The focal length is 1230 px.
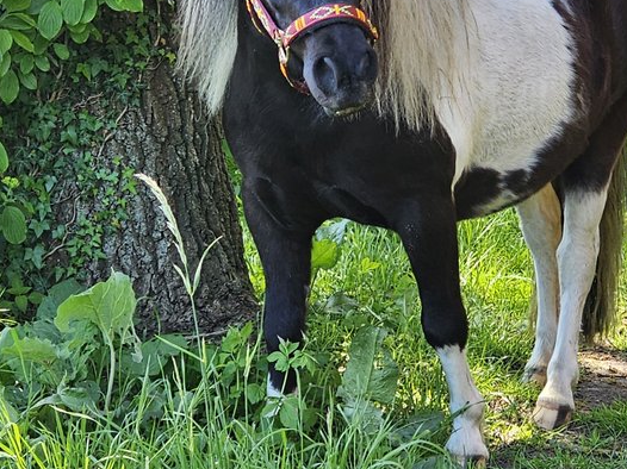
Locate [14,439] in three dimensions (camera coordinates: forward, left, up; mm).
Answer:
(2838, 686, -472)

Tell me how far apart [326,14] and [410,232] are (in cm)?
89

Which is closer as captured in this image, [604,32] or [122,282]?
[122,282]

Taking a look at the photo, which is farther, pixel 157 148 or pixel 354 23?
pixel 157 148

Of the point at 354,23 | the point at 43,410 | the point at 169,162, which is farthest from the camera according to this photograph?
the point at 169,162

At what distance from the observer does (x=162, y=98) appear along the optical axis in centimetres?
409

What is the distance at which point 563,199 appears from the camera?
4.62 meters

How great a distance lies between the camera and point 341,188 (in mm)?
3545

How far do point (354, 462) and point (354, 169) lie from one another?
828 mm

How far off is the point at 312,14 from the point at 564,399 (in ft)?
6.37

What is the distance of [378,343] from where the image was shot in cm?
364

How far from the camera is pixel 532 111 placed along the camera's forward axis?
157 inches

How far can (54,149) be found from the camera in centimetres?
406

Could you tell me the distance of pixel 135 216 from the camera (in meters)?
4.05

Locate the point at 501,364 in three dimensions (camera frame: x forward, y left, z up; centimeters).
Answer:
(472, -72, -50)

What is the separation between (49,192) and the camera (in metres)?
4.04

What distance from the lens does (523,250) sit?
537cm

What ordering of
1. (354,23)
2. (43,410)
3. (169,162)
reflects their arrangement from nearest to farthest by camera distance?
(354,23)
(43,410)
(169,162)

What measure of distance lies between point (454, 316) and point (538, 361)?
1.01m

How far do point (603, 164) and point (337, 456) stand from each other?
5.93 ft

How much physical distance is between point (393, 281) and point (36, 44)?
1.57m

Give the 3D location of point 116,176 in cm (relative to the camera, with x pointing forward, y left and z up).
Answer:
(402, 65, 19)
